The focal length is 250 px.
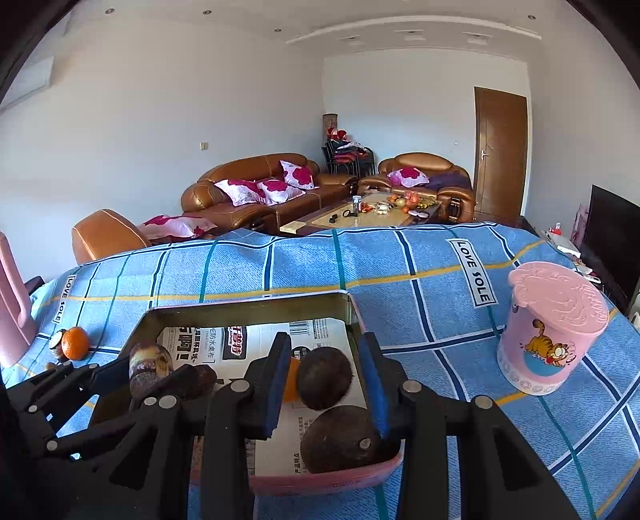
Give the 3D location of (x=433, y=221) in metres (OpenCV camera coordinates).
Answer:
(0.873, -0.422, 1.765)

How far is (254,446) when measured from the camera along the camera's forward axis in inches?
5.23

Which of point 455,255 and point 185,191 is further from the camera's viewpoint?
point 185,191

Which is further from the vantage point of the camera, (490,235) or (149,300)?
(490,235)

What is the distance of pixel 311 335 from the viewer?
0.738 ft

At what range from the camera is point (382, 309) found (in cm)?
23.8

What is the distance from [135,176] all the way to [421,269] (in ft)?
8.087

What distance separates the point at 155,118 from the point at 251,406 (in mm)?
2683

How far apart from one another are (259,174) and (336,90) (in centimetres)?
250.0

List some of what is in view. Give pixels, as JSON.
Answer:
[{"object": "pink cartoon tub", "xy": [550, 328]}]

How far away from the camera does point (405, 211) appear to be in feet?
5.418

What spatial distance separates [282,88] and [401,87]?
6.215 feet

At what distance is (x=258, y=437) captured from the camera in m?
0.065

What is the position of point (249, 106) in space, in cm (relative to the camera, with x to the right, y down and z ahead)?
(-93.4, -213.6, 247.2)

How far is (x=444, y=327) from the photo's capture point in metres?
0.222

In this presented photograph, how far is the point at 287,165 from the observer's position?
2836mm

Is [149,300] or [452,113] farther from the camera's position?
[452,113]

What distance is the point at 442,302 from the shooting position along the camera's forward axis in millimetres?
235
